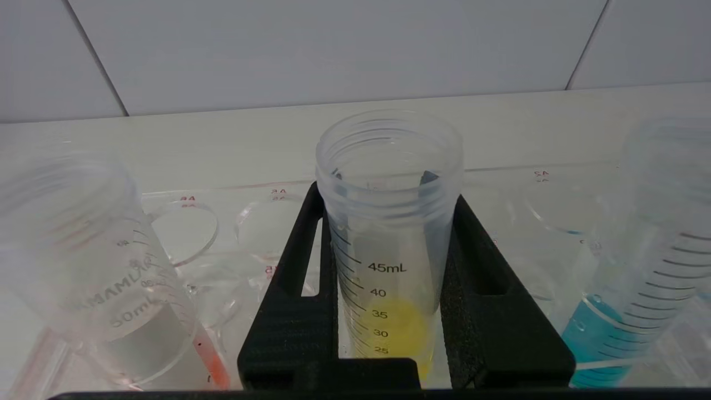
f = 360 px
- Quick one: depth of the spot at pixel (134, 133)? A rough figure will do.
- 30 centimeters
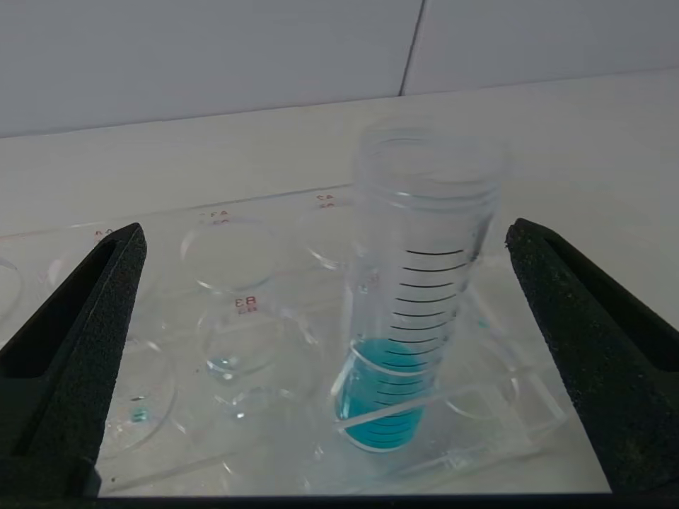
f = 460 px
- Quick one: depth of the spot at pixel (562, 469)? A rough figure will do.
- 19 centimeters
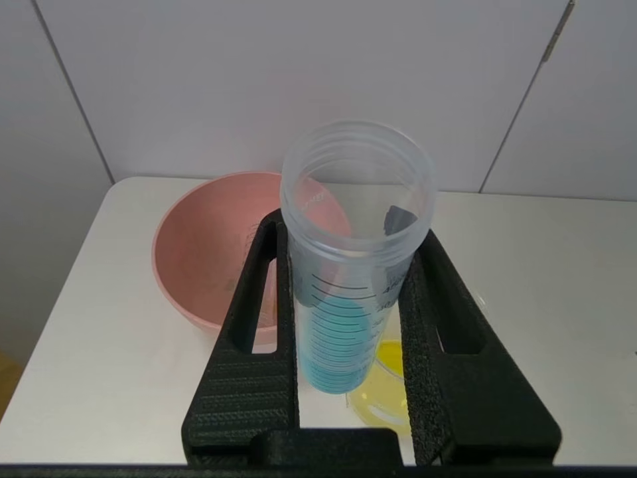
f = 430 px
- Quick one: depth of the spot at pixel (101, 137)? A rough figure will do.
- 42 centimeters
